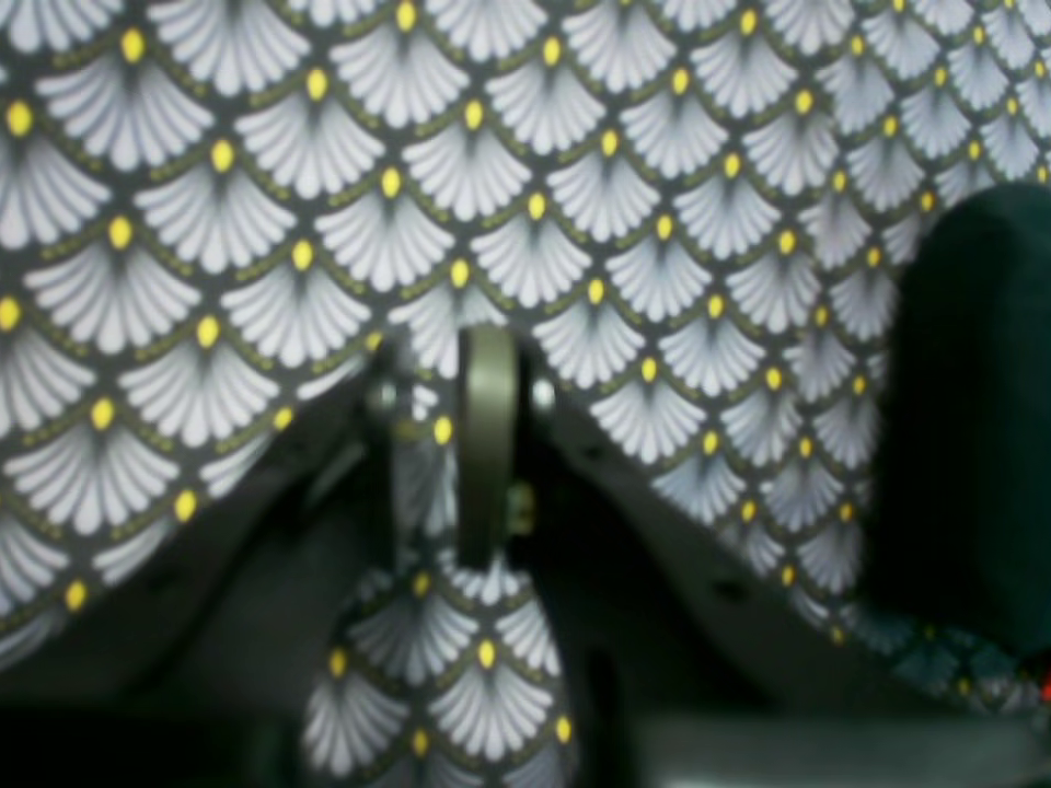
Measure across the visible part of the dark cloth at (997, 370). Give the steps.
True size ≈ 13.4 cm
Edge pixels: (997, 187), (997, 642)
Size in the image = 642 - 187 = 455 px
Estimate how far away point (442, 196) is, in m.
0.146
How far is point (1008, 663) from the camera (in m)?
0.203
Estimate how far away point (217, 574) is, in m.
0.063
